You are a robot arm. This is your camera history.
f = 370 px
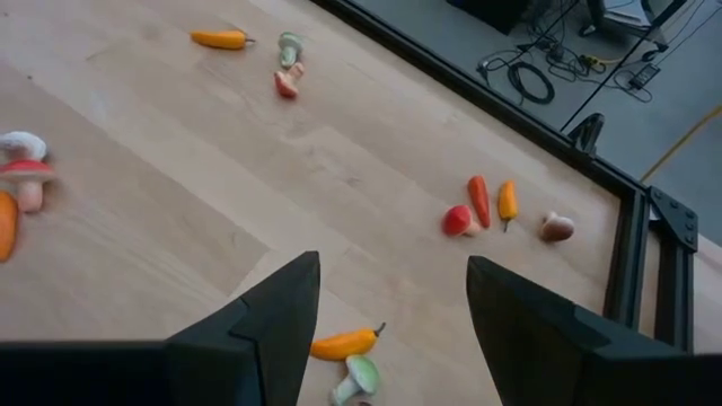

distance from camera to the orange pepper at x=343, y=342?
259mm
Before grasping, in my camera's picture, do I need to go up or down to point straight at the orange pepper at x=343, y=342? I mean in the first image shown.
down
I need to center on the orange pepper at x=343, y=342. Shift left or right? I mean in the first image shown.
left
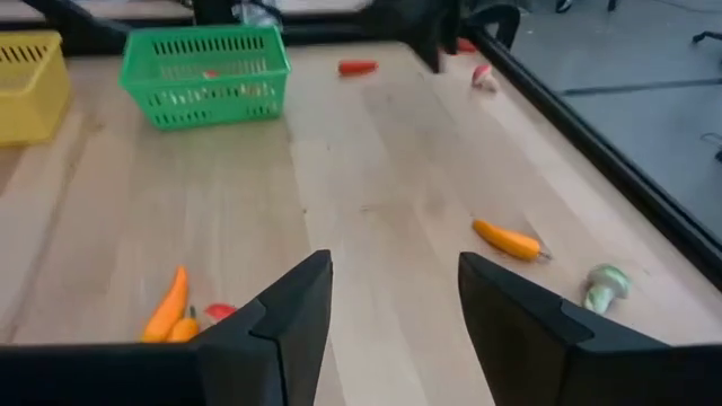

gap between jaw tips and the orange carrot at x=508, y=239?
206mm
